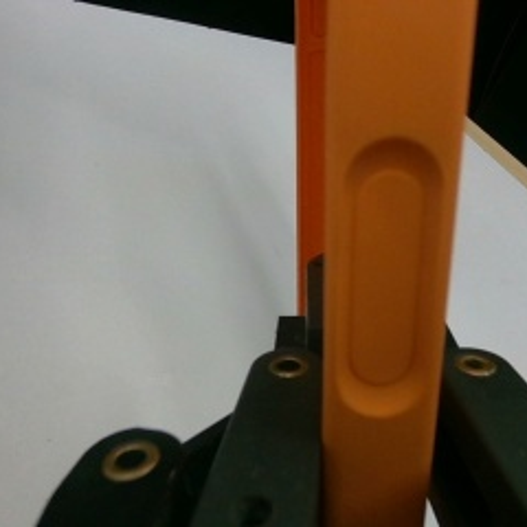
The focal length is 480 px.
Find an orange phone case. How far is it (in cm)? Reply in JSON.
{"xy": [398, 40], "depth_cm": 4.1}
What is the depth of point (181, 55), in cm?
42.1
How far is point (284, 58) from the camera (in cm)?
50.4
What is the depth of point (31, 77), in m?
0.32
